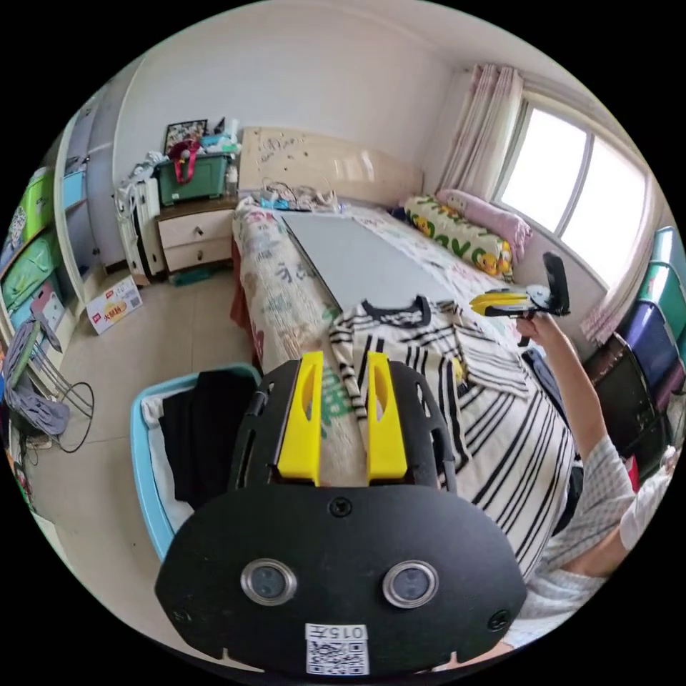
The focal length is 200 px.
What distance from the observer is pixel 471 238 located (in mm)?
1314

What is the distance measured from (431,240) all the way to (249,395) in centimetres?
180.8

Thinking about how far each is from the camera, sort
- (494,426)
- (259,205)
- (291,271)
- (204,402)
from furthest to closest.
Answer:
(259,205) → (291,271) → (204,402) → (494,426)

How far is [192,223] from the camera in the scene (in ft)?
3.321

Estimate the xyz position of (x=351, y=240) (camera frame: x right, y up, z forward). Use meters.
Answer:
(0.037, 0.556, 0.934)

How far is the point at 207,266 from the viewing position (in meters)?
1.330

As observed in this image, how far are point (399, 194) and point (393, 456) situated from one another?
9.955 feet

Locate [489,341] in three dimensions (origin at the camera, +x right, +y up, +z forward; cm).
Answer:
(47.6, 2.5, 55.6)

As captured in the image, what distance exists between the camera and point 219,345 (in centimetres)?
101.9

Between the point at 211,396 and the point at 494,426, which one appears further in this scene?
the point at 211,396

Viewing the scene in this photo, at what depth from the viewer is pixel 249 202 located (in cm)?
117.7

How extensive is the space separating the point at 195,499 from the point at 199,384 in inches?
12.50

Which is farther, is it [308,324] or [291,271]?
[291,271]

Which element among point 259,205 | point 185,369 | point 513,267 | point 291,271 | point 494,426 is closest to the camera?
point 494,426

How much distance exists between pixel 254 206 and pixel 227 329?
2.921 feet

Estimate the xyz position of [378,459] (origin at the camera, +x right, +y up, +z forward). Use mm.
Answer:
(12, -39, 64)

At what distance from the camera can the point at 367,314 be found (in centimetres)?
50.2

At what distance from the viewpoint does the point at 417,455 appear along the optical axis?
64mm

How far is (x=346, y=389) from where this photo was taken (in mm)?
373

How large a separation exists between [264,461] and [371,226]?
160.6 cm

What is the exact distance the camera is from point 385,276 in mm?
705

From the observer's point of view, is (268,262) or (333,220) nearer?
(268,262)

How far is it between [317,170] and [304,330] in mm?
2115
